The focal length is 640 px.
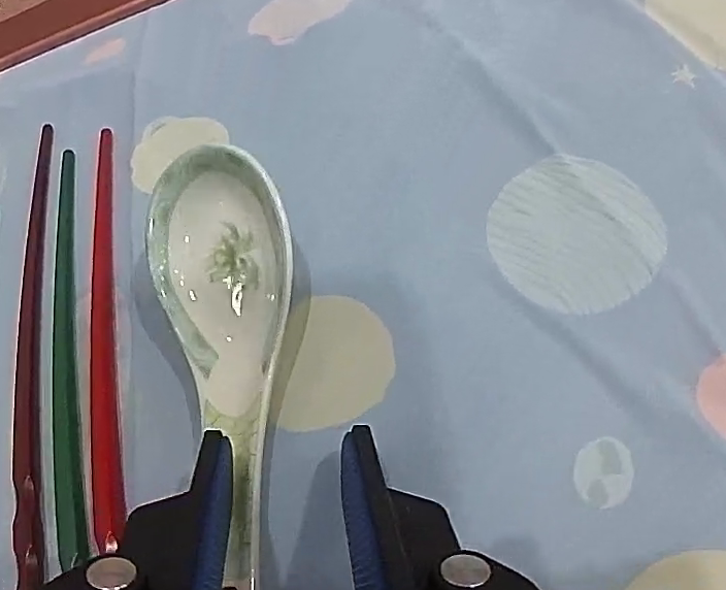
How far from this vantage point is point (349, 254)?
16.0cm

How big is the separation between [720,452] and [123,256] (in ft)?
0.53

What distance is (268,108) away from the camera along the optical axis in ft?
0.65

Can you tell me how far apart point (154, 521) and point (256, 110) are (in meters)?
0.14

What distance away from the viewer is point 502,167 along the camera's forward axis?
166mm

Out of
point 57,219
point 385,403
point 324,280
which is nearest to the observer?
point 385,403

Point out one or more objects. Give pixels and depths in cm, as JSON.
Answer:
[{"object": "white ceramic spoon", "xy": [228, 271], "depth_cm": 14.7}]

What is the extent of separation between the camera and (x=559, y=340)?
13.8 cm

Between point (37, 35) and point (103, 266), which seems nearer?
point (103, 266)

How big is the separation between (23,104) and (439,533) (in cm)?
24.0

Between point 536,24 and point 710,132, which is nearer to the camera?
point 710,132

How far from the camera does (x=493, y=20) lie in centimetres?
20.3

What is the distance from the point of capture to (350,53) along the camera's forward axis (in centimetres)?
20.5

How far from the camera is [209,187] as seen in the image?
152 millimetres

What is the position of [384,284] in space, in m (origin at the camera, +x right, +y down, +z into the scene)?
(0.005, -0.003, 0.154)

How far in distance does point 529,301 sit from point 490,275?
0.01 meters

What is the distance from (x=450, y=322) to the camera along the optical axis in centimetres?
14.5

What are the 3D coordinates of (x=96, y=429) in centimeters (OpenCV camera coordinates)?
(-6.4, 3.3, 14.4)
